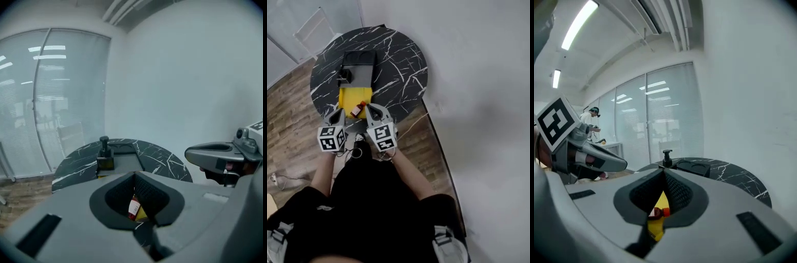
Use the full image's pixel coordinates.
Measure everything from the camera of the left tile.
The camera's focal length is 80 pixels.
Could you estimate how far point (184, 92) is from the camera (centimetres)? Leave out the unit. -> 52.0
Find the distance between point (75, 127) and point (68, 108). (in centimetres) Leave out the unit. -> 39.9
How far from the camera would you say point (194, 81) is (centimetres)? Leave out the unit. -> 43.5
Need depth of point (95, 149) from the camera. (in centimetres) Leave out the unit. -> 58.6
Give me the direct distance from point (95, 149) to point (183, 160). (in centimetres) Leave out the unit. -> 74.3
